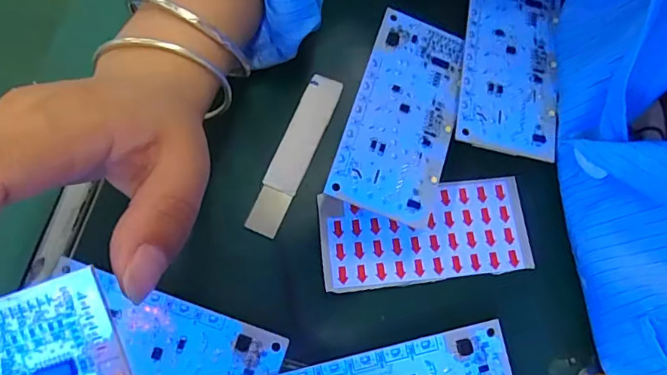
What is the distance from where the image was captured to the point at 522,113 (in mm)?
268

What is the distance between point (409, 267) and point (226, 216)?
0.10 metres

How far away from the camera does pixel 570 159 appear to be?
0.851 ft

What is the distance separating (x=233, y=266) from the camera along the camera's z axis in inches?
10.14

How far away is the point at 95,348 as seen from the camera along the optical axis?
11.8cm

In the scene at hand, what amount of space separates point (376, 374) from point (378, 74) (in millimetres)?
151

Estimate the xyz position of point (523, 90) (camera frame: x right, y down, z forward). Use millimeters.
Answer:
(103, -53, 272)

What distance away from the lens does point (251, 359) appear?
0.23 metres

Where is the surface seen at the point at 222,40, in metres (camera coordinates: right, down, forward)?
(-0.048, -0.063, 0.213)

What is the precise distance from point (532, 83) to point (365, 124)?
9.7cm

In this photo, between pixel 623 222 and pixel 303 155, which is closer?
pixel 623 222

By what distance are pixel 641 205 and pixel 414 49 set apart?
135 mm

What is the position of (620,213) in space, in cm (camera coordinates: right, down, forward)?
(12.8, 1.2, 22.5)

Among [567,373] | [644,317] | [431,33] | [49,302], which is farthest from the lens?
[431,33]

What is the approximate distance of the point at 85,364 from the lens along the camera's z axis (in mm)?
118

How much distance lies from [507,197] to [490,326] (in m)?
0.07

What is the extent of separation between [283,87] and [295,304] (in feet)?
0.39

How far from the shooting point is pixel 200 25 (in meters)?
0.21

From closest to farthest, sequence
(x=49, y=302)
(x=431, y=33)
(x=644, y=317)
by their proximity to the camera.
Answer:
(x=49, y=302) < (x=644, y=317) < (x=431, y=33)

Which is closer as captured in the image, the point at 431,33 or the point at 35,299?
the point at 35,299

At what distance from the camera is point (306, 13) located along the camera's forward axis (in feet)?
0.77

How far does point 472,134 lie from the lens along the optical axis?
0.852 ft

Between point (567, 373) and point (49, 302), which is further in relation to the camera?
point (567, 373)
